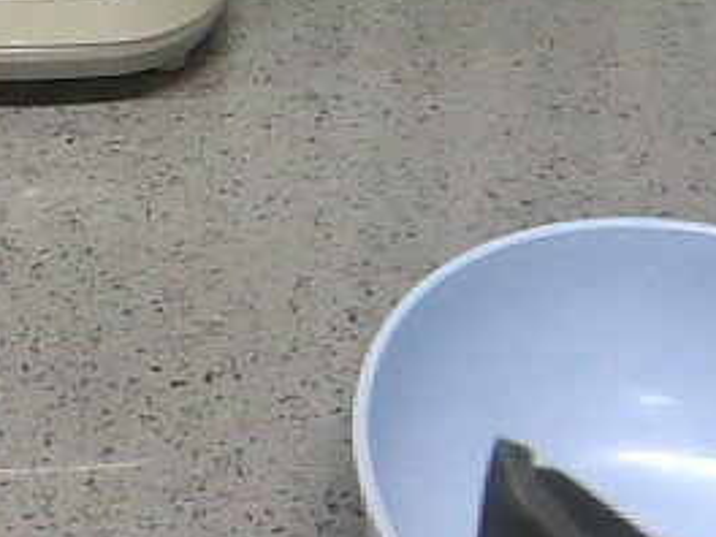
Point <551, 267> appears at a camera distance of 303 mm.
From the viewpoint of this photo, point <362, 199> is 394 mm away.
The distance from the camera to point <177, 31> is 409 mm.
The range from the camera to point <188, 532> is 300 mm.
